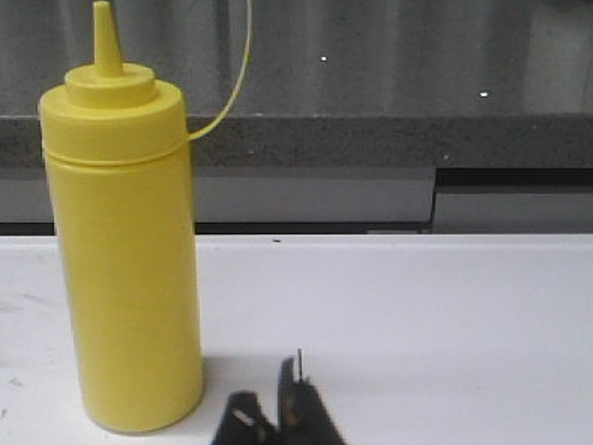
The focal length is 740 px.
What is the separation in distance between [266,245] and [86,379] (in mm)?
214

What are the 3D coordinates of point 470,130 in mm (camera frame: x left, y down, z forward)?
(-120, -63, 519)

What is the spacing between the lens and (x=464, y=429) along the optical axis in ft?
1.212

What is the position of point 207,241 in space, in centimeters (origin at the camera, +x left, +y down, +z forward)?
(6.6, 1.4, 54.8)

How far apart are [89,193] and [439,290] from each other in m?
0.265

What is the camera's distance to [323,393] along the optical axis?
394 millimetres

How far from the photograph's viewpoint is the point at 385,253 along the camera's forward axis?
534 millimetres

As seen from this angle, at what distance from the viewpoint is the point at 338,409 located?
0.381 metres

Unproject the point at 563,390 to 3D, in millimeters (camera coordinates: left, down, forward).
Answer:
(-141, 89, 399)

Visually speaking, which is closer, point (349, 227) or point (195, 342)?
point (195, 342)

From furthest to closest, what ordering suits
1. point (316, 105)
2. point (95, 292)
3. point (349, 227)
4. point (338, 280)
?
1. point (349, 227)
2. point (316, 105)
3. point (338, 280)
4. point (95, 292)

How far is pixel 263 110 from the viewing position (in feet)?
1.714

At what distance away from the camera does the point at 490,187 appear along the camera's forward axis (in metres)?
0.557

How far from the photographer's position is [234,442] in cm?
9.2

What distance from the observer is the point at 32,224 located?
559 mm

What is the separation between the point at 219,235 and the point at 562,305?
246 mm

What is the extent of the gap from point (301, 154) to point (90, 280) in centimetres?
23.7

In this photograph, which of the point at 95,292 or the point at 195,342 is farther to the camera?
the point at 195,342

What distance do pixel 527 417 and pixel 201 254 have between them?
0.250 metres

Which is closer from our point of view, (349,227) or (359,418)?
(359,418)

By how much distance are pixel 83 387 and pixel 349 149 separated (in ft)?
0.833

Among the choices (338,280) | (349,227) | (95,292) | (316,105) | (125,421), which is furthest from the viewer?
(349,227)

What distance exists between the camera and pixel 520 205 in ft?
1.844
